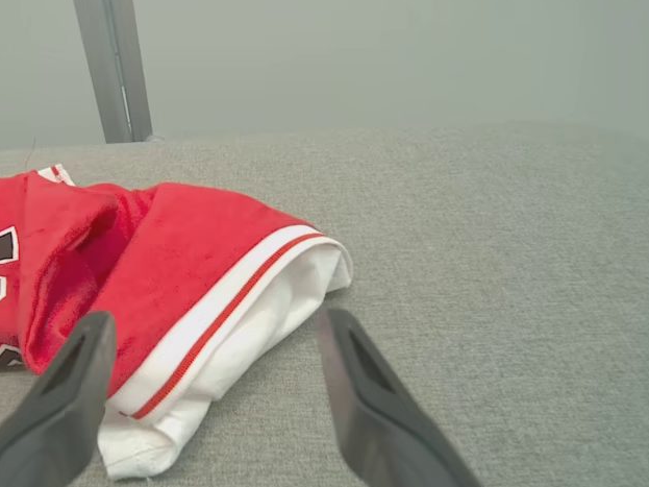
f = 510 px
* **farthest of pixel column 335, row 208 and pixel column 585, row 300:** Pixel column 335, row 208
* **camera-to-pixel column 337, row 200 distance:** 32.9 centimeters
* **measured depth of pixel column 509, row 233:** 31.6 centimeters
